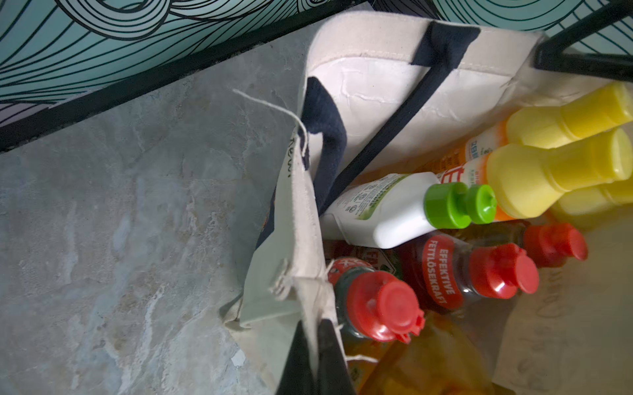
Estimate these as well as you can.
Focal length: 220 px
Compute the depth of the shopping bag at (376, 78) in camera coordinates. Measure in meters.
0.175

How far does the camera sit from the yellow-capped orange bottles at (548, 177)? Measure in meters.
0.153

Quick one: the spot at (112, 231) or the white green-capped bottle at (386, 212), which is farther out from the camera?
spot at (112, 231)

camera to the spot at (434, 252) distance pls
Measure in meters.
0.173

what is distance of the spot at (561, 257) to the camera
Measure in meters.
0.168

As seen in the photo, which lies farther from the camera: the spot at (150, 65) or the spot at (531, 52)?
spot at (150, 65)

how far away is the spot at (565, 82) from the camera in this shot
Measure in meters.
0.176

Can you tell how far the spot at (573, 52) is from the camera? Measure in meters.
0.168

